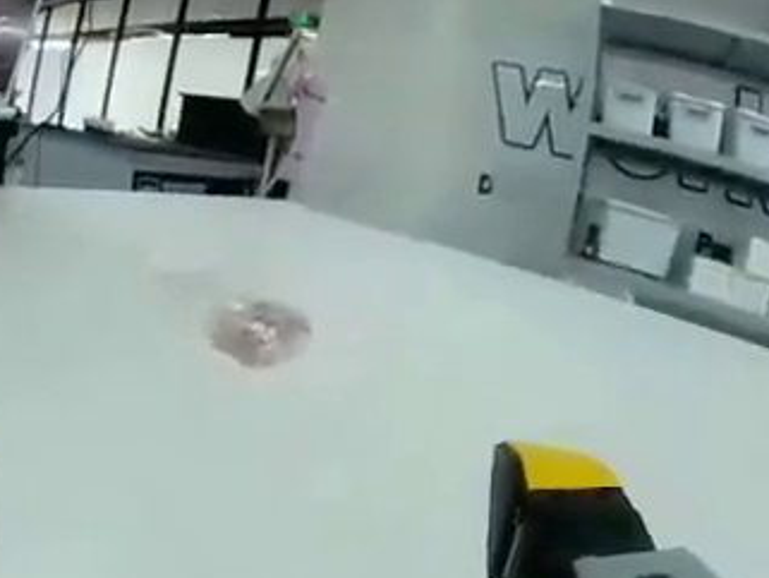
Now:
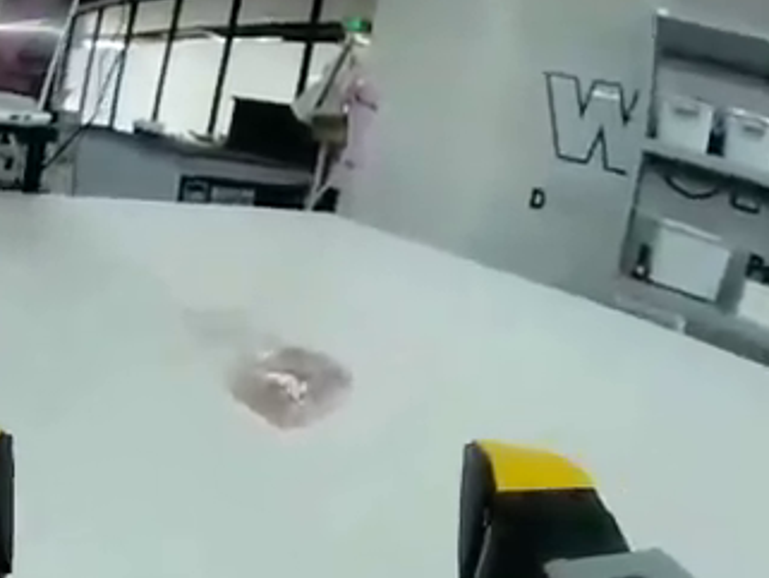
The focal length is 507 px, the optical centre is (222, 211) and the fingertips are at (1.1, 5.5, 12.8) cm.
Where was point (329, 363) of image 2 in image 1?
[292, 313]
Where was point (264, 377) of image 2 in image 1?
[237, 324]
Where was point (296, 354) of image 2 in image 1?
[264, 307]
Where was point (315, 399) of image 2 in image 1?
[282, 343]
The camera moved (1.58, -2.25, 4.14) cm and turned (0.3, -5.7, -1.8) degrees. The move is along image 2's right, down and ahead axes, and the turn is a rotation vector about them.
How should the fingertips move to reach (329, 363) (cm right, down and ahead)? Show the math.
Same point in image 1: (292, 313)
Lens distortion: too large to triangulate
Estimated depth: about 33.5 cm
Right of the camera: about 7.4 cm
Down from the camera: about 10.5 cm
From the fingertips = (right, down, depth) - fingertips = (7.4, 10.5, 33.5) - (1.1, 5.5, 12.8) = (6.3, 5.0, 20.7) cm
Would the fingertips close on that exact spot? no
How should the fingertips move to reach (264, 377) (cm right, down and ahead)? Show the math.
Same point in image 1: (237, 324)
Lens distortion: too large to triangulate
Estimated depth: about 31.9 cm
Right of the camera: about 2.8 cm
Down from the camera: about 10.9 cm
From the fingertips = (right, down, depth) - fingertips = (2.8, 10.9, 31.9) - (1.1, 5.5, 12.8) = (1.7, 5.4, 19.1) cm
Would the fingertips close on that exact spot? no
